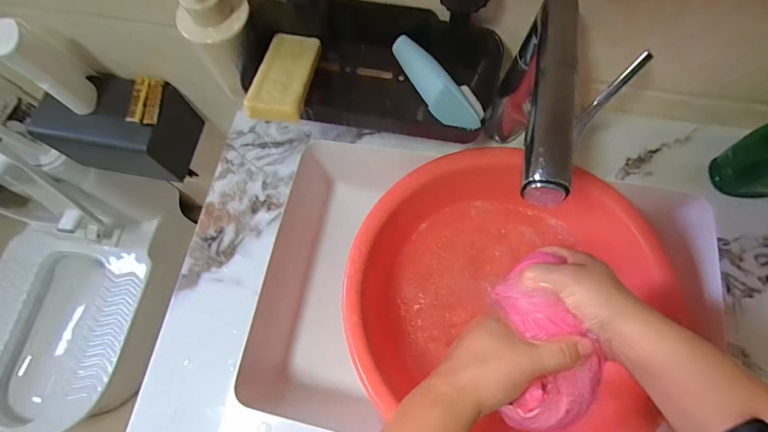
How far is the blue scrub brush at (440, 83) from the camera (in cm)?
42.4
